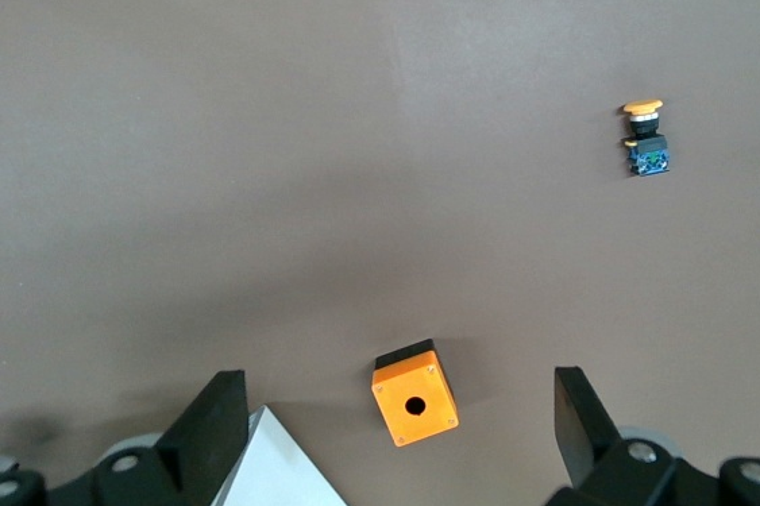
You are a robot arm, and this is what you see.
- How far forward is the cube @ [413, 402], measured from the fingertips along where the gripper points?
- 37.6 centimetres
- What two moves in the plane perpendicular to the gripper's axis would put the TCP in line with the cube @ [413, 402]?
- left: 0.8 centimetres, down: 21.6 centimetres
